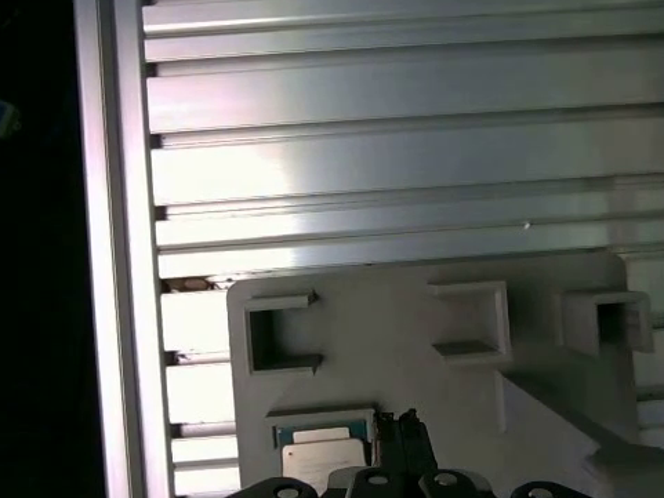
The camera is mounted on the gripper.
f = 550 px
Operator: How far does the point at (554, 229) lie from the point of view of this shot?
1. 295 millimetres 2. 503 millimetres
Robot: 1
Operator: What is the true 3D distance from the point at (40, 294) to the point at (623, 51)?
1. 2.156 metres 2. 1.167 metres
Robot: 2
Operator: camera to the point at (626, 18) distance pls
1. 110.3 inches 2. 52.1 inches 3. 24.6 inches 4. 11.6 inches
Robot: 4
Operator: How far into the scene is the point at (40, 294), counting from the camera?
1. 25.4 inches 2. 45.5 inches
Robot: 2
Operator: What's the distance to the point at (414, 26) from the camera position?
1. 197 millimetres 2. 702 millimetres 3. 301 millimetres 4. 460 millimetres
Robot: 3
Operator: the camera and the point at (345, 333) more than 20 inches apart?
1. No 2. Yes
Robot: 1
